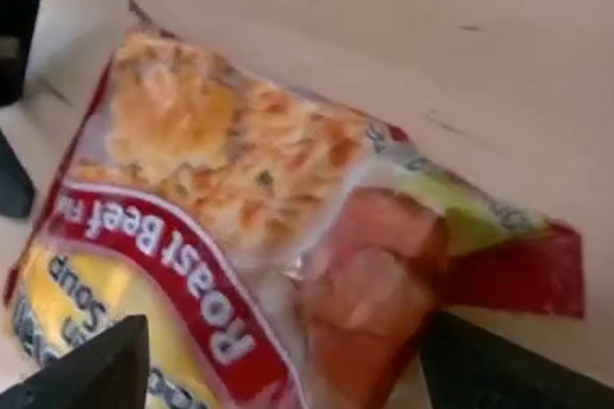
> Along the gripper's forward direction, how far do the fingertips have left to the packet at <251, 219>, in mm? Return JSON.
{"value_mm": 10}
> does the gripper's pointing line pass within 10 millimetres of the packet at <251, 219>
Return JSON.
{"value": false}
